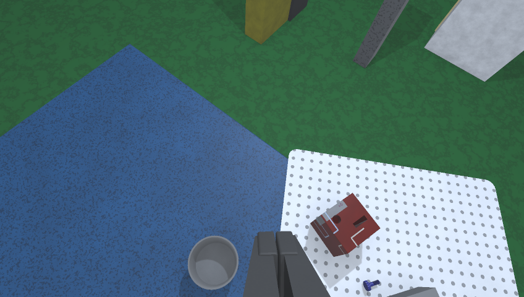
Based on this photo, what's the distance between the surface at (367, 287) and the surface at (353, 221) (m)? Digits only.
0.105
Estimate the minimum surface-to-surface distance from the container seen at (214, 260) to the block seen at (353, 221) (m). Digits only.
0.126
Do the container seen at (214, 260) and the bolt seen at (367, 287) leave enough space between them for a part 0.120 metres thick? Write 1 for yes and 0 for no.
1
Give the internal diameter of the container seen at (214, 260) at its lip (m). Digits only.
0.064
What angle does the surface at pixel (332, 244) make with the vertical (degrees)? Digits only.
0
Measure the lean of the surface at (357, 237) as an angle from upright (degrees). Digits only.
90
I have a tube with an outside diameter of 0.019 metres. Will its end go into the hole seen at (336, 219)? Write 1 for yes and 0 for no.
0
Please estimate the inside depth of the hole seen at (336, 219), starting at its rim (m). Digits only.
0.012
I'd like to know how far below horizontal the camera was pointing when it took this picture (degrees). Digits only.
65
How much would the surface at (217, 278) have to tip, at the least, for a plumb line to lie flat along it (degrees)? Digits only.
90
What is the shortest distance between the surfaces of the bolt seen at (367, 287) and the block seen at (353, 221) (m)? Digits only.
0.050
